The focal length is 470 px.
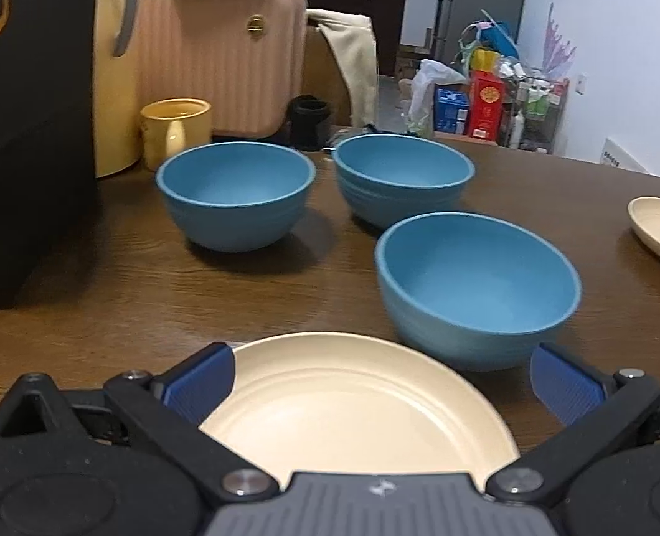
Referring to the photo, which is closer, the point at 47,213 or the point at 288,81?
the point at 47,213

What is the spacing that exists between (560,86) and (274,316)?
214.8 centimetres

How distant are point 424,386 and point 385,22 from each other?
4.99 meters

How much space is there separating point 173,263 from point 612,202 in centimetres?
61.6

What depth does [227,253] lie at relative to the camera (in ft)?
1.47

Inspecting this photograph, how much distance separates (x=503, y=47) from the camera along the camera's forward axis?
2.40m

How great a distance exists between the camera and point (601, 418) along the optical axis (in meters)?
0.07

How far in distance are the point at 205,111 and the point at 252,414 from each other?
0.43m

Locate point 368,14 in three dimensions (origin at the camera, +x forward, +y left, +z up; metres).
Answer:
(4.438, -0.355, 2.708)

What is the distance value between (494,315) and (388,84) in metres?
4.40

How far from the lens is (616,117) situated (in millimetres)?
1453

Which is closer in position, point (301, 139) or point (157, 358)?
point (157, 358)

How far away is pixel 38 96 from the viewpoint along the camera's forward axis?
0.36 m

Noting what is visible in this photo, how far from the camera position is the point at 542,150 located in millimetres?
2148

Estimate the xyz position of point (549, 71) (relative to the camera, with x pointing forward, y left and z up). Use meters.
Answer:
(2.147, -1.170, 1.055)

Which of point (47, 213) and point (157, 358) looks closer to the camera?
point (157, 358)

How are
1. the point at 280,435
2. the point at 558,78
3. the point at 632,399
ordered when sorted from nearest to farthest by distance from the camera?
1. the point at 632,399
2. the point at 280,435
3. the point at 558,78

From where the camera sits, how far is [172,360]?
328mm

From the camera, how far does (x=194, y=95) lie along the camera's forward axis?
0.65m

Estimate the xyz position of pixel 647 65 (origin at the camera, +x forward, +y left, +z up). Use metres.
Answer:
(1.206, -1.077, 0.685)

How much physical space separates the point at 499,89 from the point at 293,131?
157.8cm

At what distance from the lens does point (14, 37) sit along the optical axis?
296mm

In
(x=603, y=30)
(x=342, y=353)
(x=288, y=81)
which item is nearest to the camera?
(x=342, y=353)
